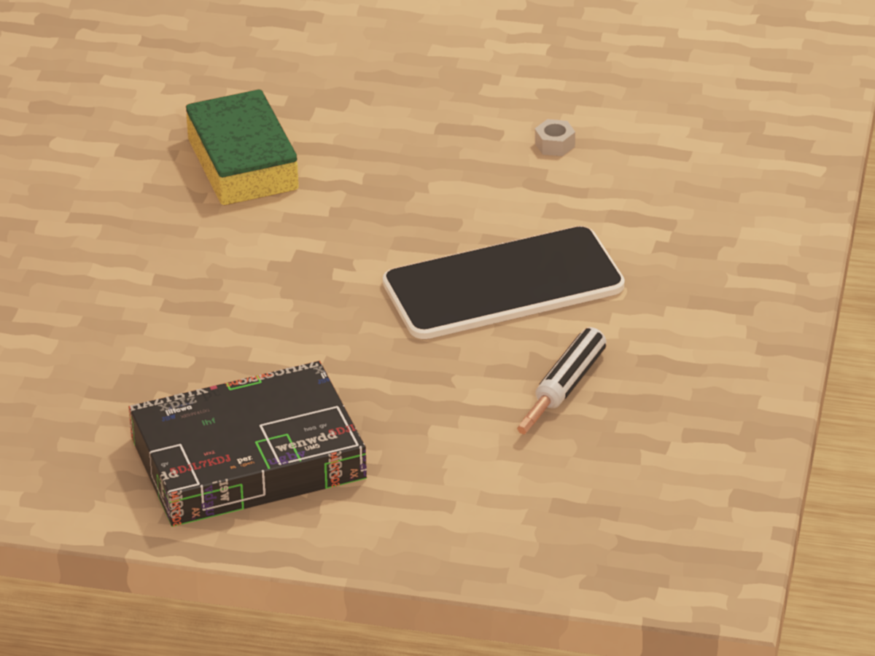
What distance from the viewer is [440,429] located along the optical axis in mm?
2310

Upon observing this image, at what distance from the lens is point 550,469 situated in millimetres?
2278

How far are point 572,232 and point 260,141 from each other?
0.236 metres

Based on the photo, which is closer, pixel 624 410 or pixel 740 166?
pixel 624 410

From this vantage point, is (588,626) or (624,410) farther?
(624,410)

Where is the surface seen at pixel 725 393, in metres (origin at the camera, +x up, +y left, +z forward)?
(-0.043, -0.191, 2.335)

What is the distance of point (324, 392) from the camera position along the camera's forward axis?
7.534ft

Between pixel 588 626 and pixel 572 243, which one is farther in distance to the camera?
pixel 572 243

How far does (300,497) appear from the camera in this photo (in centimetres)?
226.0

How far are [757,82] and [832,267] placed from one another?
0.227 meters

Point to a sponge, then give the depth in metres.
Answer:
(242, 146), 2.506 metres

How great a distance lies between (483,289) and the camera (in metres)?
2.412

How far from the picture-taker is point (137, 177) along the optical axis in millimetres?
2532

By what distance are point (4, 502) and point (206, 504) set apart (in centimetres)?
13.3

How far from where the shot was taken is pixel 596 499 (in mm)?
2255

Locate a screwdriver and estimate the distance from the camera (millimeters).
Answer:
(566, 374), 2323 millimeters

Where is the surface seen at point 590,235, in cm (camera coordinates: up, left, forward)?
(6.4, -10.7, 245.7)

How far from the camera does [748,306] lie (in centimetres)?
240.7

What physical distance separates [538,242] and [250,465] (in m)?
0.320
